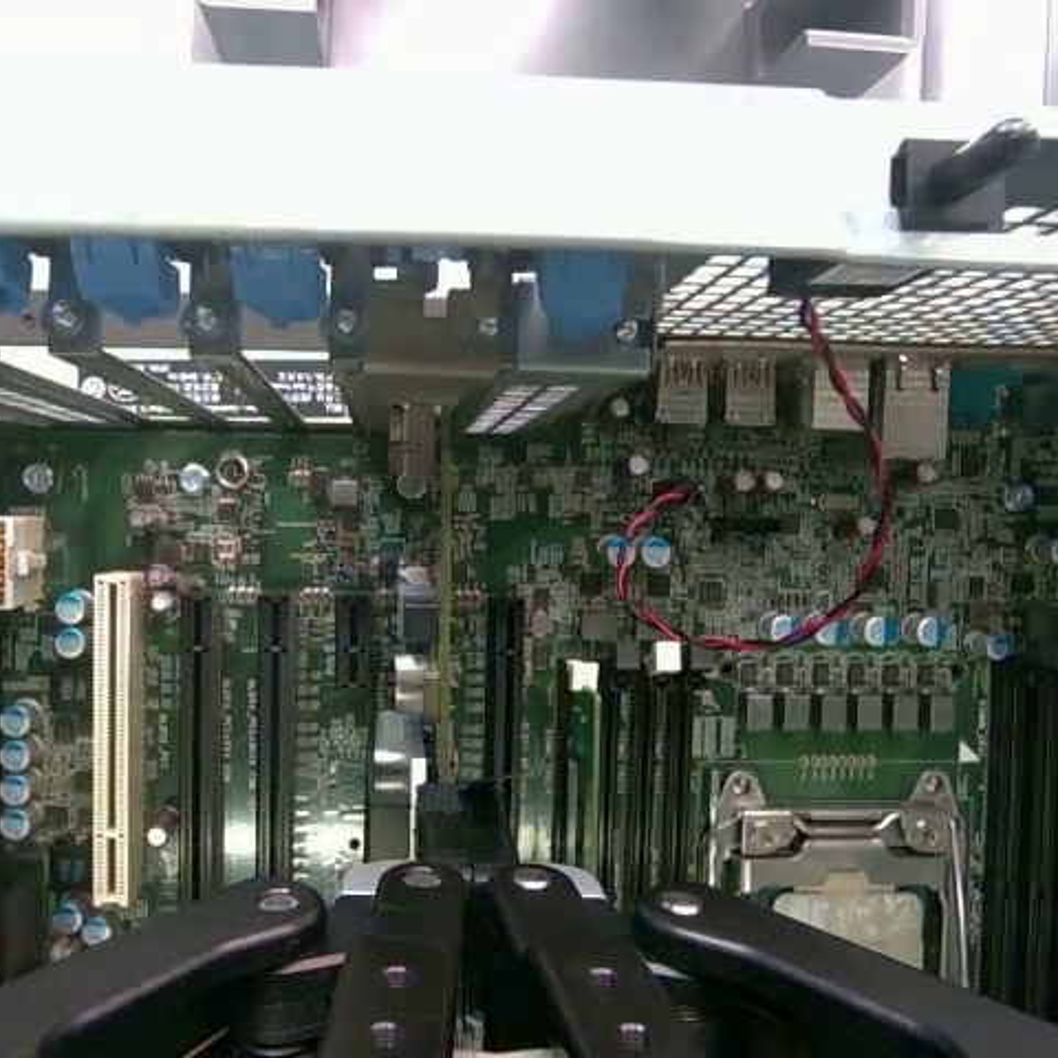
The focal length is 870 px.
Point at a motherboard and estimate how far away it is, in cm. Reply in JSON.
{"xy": [263, 607], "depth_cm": 23.1}
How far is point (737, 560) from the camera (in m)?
0.239
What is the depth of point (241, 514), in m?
0.234
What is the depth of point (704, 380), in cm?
22.1
